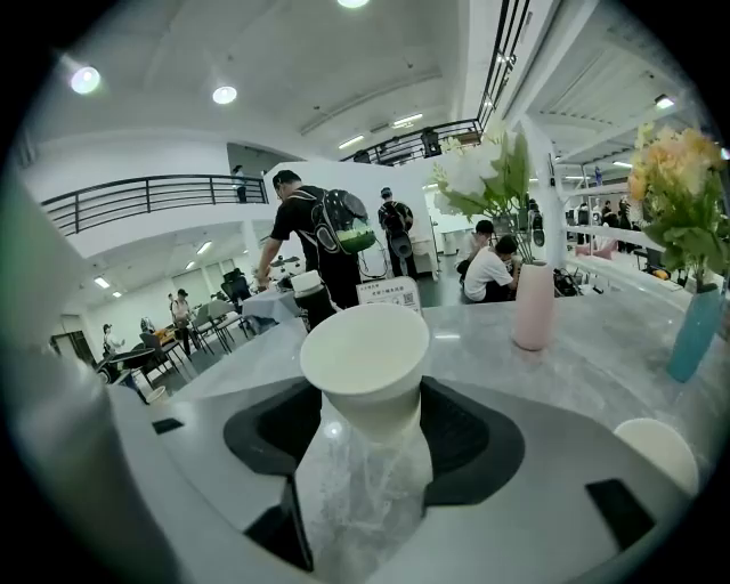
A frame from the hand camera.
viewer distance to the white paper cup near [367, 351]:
3.1 in
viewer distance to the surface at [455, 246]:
158.2 in
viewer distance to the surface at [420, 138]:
138.0 in
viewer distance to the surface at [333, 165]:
119.7 in
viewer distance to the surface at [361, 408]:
2.8 in
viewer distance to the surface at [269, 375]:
11.6 in
